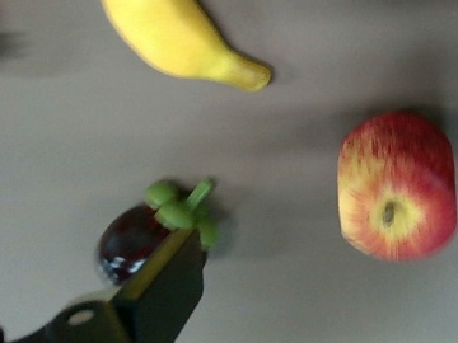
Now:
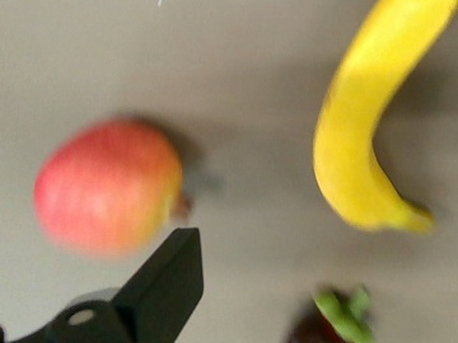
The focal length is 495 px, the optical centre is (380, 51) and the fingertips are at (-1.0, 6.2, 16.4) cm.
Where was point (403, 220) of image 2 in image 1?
[229, 73]
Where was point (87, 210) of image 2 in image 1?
out of view
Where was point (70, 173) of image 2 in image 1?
out of view
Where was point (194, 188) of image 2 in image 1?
out of view
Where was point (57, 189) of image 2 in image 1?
out of view
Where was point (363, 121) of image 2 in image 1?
out of view
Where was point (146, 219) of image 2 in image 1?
out of view
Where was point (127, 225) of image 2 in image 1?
out of view
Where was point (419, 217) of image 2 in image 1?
[251, 72]
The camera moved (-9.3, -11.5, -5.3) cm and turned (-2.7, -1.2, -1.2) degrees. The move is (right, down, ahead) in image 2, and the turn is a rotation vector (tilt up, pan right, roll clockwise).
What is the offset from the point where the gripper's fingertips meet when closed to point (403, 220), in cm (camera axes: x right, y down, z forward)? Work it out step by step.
In image 1: (229, 73)
Lens distortion: small
Corrected for the turn = (229, 73) rotated by (2.7, 1.2, 1.2) degrees = (240, 47)
Parallax in y = 47 - 220 = -173 px
Pixels from centre = 47 - 51 = -4 px
Depth = (focal length * move down - pixels from centre * move ahead) / parallax = (495 * (-11.5) - (-4) * (-5.3)) / (-173) = (-5692.5 - 21.2) / (-173) = -5713.7 / (-173) = 33.0 cm
Right of the camera = (x - centre x) * depth / focal length = (403 - 380) * 33.0 / 495 = 1.5 cm
Down from the camera = (y - centre y) * depth / focal length = (220 - 51) * 33.0 / 495 = 11.3 cm
Offset = (right, down, depth) - fingertips = (1.5, 11.3, 33.0) - (-1.0, 6.2, 16.4) = (2.5, 5.1, 16.6) cm
Would the fingertips close on that exact spot? no
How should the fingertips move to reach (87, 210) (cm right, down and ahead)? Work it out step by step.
In image 1: out of view, so can't triangulate
Depth: about 26.9 cm
Right of the camera: about -16.1 cm
Down from the camera: about 8.8 cm
Offset = (right, down, depth) - fingertips = (-16.1, 8.8, 26.9) - (-1.0, 6.2, 16.4) = (-15.1, 2.6, 10.5) cm
Would the fingertips close on that exact spot? no
